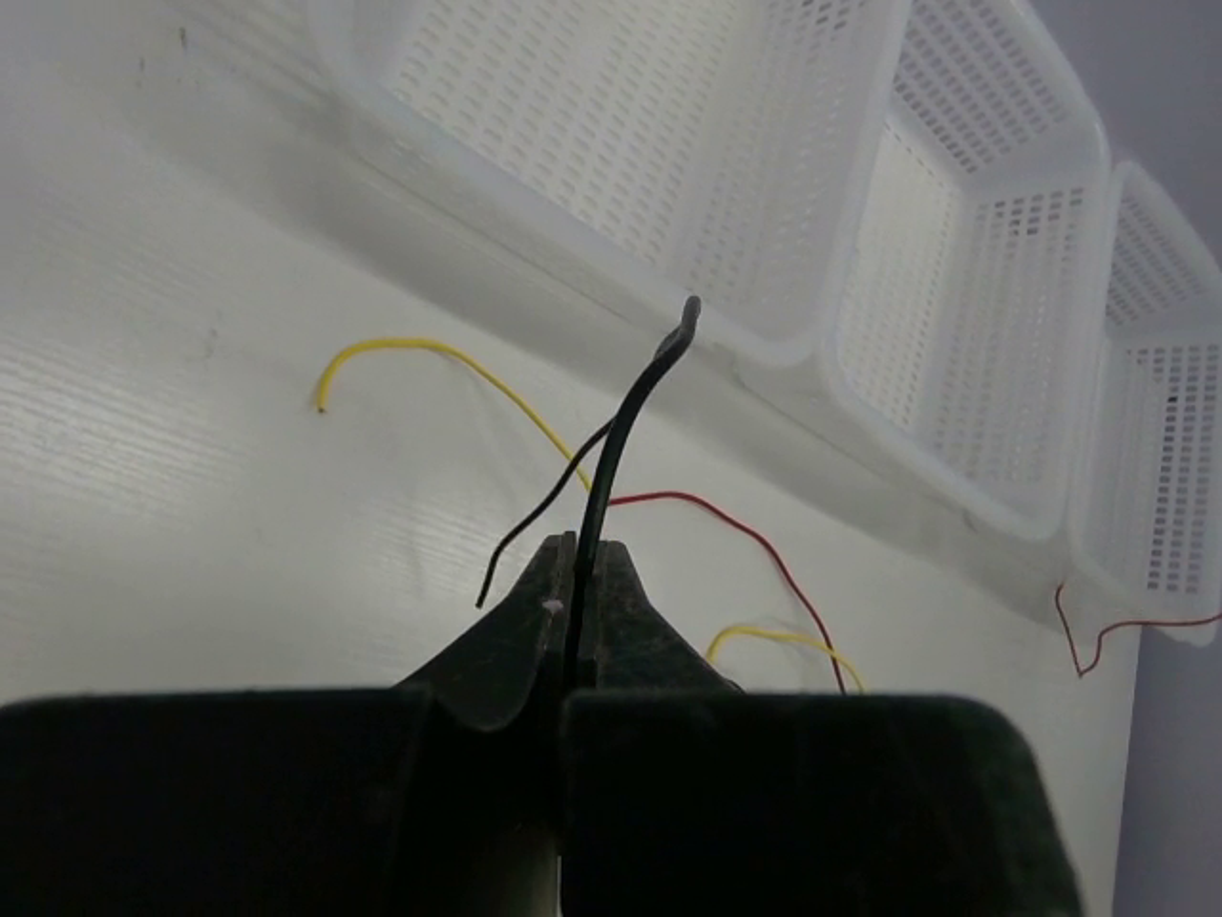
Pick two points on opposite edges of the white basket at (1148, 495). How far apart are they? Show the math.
Actual span ~ 35.4 cm
Edges: (1145, 174), (1145, 616)
Span in the image = 616 - 174 = 442 px
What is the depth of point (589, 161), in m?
0.418
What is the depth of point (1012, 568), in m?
0.647
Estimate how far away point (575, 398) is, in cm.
40.9
